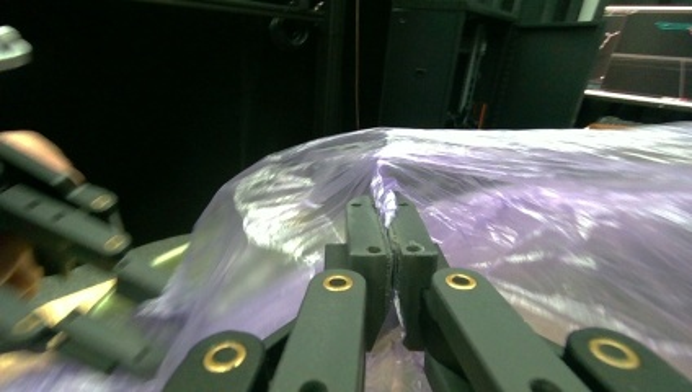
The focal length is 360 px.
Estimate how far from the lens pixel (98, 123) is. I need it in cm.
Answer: 102
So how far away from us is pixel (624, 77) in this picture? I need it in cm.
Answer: 142
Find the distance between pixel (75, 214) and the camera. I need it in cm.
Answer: 15
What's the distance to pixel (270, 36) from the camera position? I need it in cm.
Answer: 126
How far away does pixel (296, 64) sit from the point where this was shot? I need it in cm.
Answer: 137
